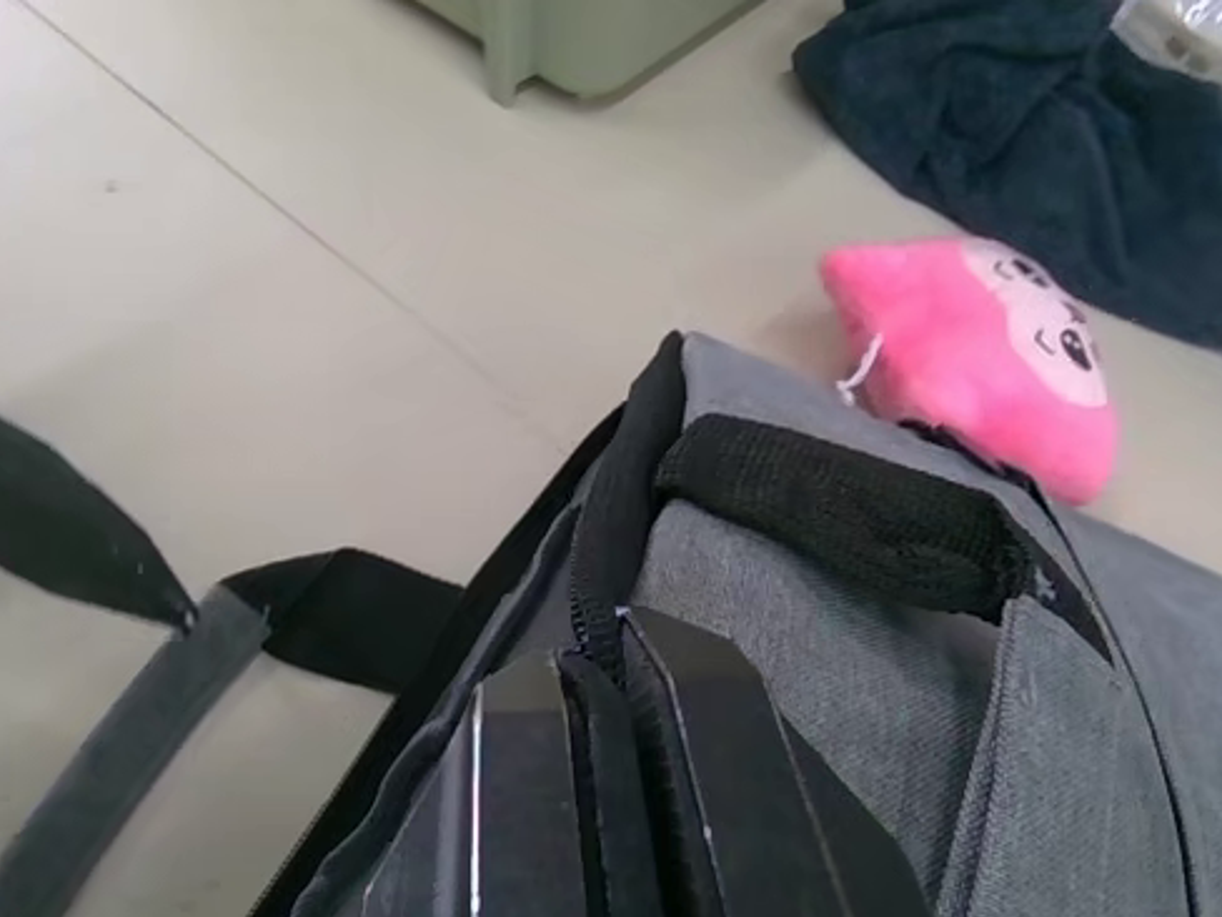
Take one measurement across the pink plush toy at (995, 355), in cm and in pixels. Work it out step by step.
Actual size ≈ 9.5 cm
Endpoints: (821, 275), (1113, 409)
Size in the image = √((1113 - 821)² + (409 - 275)²) = 321 px
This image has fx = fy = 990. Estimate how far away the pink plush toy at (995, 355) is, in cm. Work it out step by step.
Depth = focal length · actual size / size in the image = 990 · 9.5 / 321 = 29.3 cm
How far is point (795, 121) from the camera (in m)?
0.421
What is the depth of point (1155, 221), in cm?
36.9
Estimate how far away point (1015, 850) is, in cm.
10.2
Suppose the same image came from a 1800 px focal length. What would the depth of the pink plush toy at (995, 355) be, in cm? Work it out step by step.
Depth = focal length · actual size / size in the image = 1800 · 9.5 / 321 = 53.3 cm
